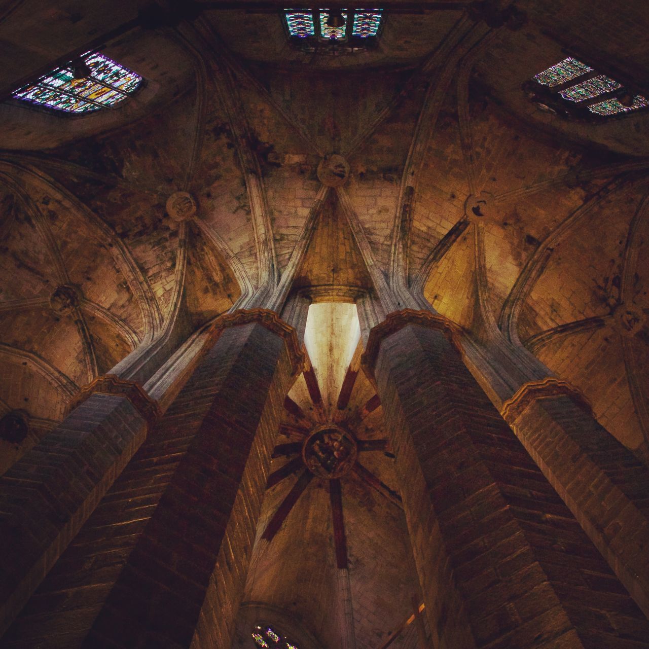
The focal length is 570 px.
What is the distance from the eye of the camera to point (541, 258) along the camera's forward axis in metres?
11.0

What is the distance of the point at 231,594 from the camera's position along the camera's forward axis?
3787mm

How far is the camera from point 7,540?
3988mm

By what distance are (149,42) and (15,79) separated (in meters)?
3.29

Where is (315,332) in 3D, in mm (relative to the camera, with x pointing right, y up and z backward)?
(-195, -184, -12562)

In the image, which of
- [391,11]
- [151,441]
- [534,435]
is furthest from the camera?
[391,11]

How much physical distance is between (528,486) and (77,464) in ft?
13.3

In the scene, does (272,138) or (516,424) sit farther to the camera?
(272,138)

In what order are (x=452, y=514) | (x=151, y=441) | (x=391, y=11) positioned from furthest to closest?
(x=391, y=11) > (x=151, y=441) > (x=452, y=514)

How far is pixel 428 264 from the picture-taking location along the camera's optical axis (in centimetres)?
1020

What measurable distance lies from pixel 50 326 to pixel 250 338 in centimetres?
690

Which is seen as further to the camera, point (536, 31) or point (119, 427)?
point (536, 31)

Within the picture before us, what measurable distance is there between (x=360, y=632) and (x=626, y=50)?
10.7m

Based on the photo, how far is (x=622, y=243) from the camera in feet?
35.7

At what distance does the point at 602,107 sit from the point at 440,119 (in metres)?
2.89

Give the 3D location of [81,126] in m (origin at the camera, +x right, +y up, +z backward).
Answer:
(-4.52, 3.69, -10.65)

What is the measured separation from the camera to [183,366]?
8.87 m

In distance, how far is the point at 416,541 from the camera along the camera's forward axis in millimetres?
4211

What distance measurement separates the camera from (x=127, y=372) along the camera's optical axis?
7.93 metres

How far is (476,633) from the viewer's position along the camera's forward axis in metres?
2.96

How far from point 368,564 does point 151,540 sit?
9.60 m

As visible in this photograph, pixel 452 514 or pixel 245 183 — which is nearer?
pixel 452 514

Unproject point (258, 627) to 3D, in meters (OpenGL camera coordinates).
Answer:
(-1.30, -5.99, -11.30)
